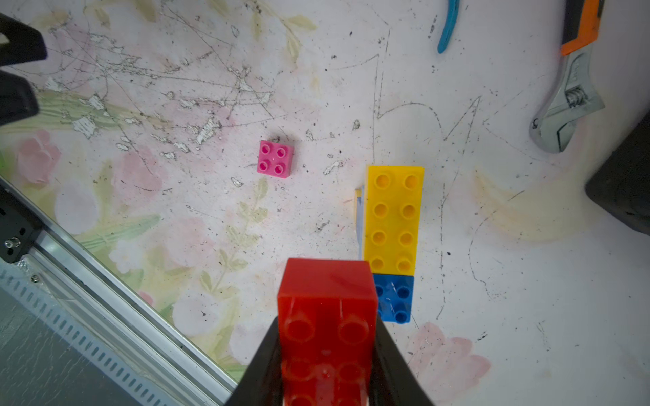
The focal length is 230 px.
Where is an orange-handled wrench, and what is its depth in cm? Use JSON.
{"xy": [569, 88], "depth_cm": 20.9}
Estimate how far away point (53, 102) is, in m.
0.262
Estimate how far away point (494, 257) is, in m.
0.254
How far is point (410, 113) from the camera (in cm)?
23.3
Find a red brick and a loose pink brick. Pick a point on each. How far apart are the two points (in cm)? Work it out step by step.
Red brick: pixel (327, 295), depth ≈ 7.1 cm
Loose pink brick: pixel (275, 159), depth ≈ 23.4 cm
Offset in the image plane ≈ 8.2 cm
Depth offset = 23.4 - 7.1 = 16.3 cm
Total distance = √(offset in the image plane² + depth offset²) = √(8.2² + 16.3²) = 18.2 cm
